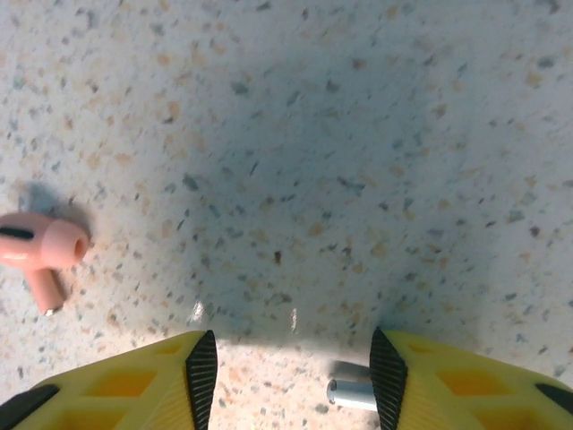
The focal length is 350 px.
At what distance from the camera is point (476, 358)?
71mm

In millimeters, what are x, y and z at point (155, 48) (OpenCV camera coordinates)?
(-31, -40, 82)

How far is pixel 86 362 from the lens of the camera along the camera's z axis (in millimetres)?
113

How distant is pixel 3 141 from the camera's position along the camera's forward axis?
3.81 inches

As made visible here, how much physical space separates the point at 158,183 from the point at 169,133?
14mm

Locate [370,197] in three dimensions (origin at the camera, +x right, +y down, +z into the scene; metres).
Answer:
(0.019, -0.005, 0.082)

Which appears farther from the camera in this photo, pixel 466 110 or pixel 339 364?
pixel 339 364

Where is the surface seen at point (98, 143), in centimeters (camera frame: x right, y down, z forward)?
(-5.0, -2.0, 9.2)

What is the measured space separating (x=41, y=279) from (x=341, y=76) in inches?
3.92

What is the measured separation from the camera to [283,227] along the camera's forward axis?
0.290ft

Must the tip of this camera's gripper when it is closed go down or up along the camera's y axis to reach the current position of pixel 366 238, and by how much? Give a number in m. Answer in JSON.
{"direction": "up", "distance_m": 0.030}

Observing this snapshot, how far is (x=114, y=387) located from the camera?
0.07 metres

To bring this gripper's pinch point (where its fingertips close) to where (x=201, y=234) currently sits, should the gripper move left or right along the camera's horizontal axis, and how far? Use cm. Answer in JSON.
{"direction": "left", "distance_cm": 2.4}

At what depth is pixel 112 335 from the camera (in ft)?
0.35

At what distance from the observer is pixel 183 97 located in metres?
0.08

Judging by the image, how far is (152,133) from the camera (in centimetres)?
8.8

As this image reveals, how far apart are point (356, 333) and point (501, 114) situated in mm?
62

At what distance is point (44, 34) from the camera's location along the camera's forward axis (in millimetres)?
86

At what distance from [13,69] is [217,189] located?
0.203 feet

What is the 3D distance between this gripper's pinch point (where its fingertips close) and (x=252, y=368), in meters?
0.02

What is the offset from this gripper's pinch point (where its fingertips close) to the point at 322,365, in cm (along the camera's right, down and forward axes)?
(0.8, 0.6, 0.4)

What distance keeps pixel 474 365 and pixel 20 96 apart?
0.415 feet

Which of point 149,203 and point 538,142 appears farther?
point 149,203

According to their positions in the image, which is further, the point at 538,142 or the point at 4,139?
the point at 4,139

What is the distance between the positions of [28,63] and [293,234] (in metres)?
0.08
